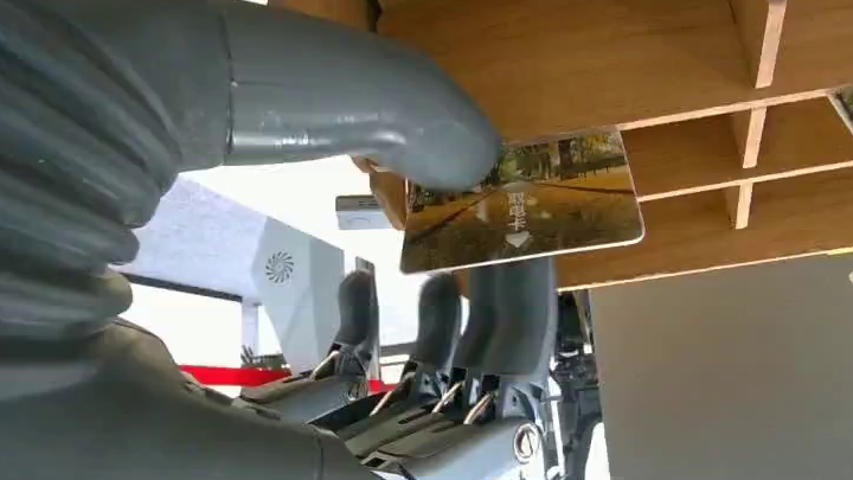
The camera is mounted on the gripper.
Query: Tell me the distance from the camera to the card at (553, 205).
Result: about 121 millimetres
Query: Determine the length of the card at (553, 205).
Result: about 55 millimetres
